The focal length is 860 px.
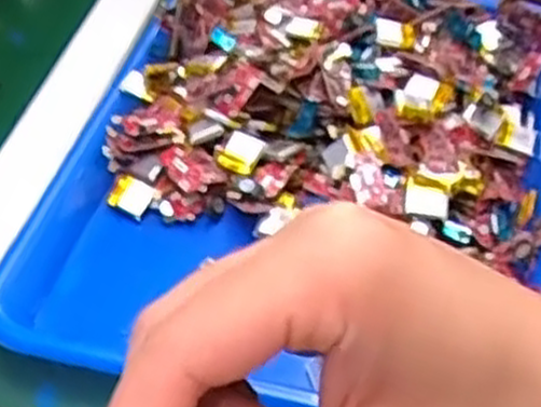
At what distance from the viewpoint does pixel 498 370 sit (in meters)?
0.188

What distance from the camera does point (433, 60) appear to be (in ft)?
1.609

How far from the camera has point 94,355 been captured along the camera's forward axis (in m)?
0.357

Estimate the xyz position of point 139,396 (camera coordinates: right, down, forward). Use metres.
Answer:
(-0.028, 0.041, 0.182)

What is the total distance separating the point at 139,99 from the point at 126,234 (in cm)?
8.4

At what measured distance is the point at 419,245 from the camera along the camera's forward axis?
0.194m

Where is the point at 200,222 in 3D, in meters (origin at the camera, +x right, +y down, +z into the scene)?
(-0.036, 0.010, 0.446)

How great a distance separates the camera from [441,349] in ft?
0.605

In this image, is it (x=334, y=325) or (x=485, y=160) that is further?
(x=485, y=160)

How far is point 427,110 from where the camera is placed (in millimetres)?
452

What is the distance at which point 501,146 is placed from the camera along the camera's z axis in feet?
1.517

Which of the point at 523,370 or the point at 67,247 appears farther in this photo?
the point at 67,247

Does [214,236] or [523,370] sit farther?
[214,236]

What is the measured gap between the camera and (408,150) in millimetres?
438

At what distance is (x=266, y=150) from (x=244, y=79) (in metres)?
0.040

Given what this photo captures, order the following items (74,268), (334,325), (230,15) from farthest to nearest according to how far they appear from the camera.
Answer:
(230,15) → (74,268) → (334,325)

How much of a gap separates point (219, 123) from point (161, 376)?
286 mm

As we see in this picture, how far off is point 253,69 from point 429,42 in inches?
4.24

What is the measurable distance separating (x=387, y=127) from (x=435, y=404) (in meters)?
0.268

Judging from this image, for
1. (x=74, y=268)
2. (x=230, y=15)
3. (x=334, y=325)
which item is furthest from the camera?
(x=230, y=15)

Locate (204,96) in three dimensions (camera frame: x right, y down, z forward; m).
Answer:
(-0.036, -0.057, 0.465)

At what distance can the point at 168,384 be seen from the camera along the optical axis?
18.2 centimetres

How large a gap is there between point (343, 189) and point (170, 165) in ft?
0.297
